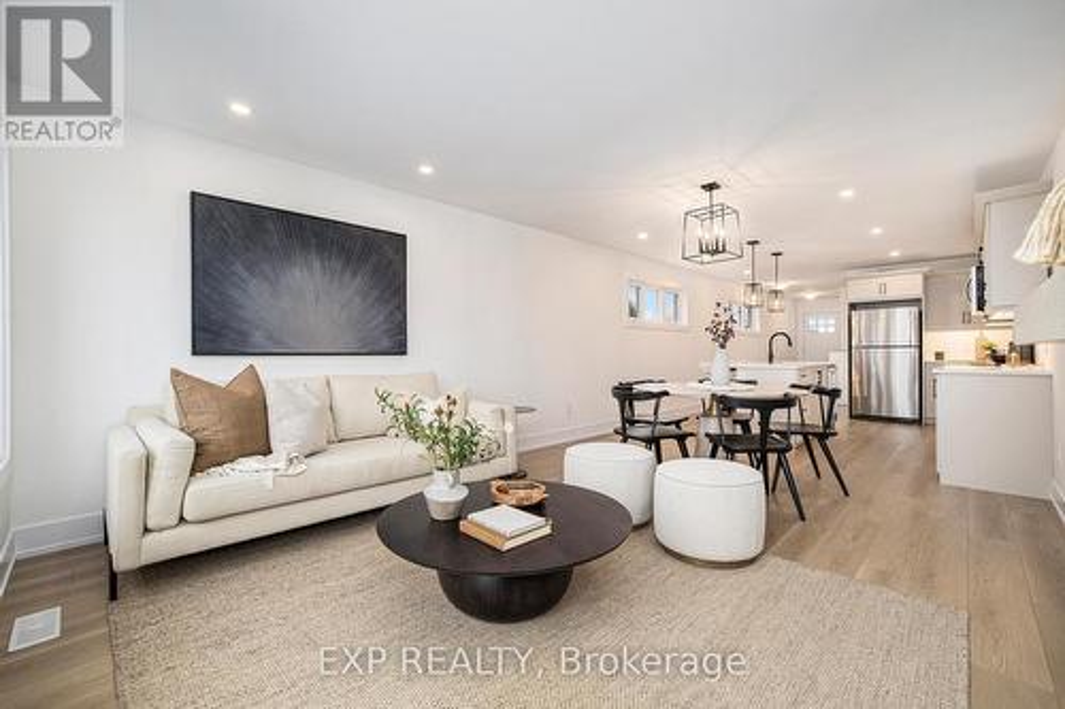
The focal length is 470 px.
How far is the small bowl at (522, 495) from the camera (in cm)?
211.6
